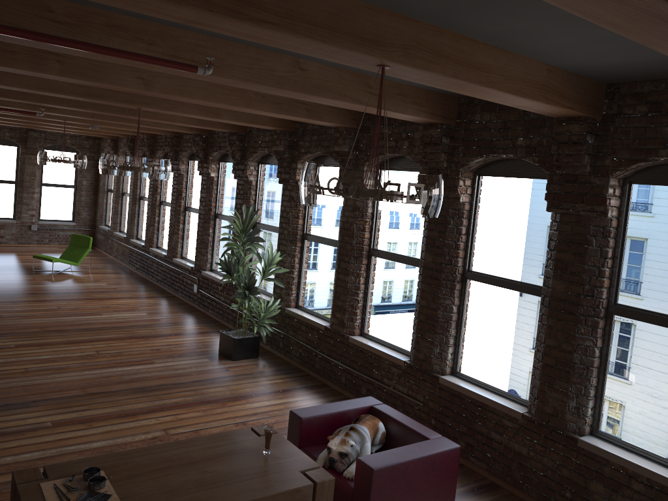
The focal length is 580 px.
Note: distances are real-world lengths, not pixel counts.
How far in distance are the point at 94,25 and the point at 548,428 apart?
445 cm

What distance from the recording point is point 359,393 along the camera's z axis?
21.7 ft

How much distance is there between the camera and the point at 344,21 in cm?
291

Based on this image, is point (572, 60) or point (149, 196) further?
point (149, 196)

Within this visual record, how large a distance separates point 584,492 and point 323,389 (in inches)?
127

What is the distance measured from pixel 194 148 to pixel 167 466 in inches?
291

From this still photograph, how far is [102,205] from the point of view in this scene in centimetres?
1637

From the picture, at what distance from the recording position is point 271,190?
887 cm

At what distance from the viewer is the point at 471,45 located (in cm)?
346

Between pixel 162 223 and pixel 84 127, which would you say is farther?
pixel 162 223

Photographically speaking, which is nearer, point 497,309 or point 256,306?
point 497,309

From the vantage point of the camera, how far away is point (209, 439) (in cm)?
412

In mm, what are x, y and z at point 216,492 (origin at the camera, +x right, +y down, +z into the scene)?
(-697, 1601, 3439)

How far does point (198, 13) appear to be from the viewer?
99.1 inches

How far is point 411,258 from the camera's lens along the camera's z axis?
6.28 m

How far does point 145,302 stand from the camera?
414 inches

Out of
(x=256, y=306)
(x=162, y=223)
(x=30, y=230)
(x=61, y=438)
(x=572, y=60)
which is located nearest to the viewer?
(x=572, y=60)

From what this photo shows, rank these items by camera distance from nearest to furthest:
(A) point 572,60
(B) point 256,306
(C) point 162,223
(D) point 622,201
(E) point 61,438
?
(A) point 572,60
(D) point 622,201
(E) point 61,438
(B) point 256,306
(C) point 162,223

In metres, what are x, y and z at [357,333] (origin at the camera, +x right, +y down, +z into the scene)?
(0.28, 1.30, 6.87)

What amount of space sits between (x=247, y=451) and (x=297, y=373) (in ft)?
11.3

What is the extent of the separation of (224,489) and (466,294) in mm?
3037

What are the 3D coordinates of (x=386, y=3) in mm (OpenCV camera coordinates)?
(270, -1131, 2969)

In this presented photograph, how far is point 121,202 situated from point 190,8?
13.6 m
